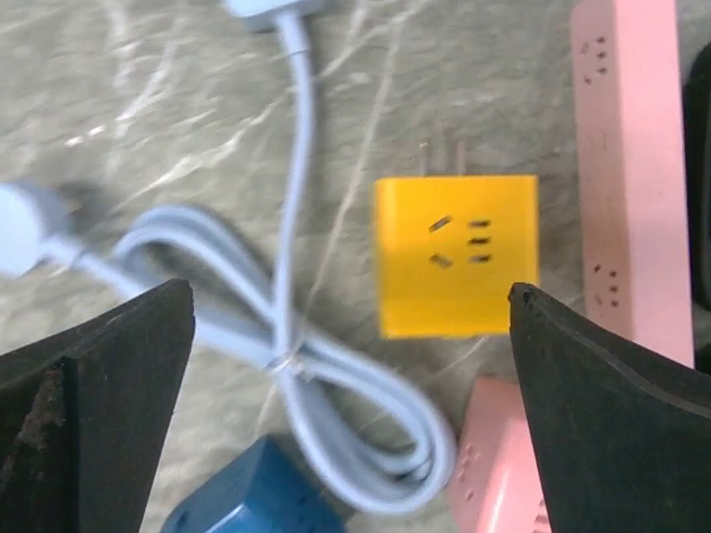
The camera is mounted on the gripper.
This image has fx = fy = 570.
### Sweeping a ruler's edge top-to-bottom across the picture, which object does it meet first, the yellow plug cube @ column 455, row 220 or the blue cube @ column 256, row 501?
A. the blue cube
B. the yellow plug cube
B.

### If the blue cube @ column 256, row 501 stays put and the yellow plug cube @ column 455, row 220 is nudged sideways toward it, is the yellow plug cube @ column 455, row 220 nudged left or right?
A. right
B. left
B.

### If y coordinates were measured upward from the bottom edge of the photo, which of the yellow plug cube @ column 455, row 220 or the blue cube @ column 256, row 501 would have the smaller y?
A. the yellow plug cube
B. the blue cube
B.

